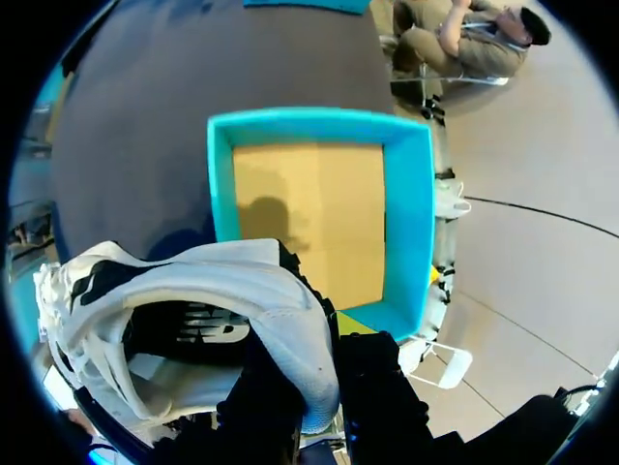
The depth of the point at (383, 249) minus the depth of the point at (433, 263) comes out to -1.15m.
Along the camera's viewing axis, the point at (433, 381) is 1.56m out.
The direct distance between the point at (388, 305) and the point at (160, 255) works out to 0.50m.
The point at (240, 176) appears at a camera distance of 0.32m.
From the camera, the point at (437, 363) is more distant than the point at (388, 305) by 1.24m.
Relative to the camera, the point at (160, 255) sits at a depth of 0.30m.
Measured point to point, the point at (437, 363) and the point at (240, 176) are 2.45m apart.
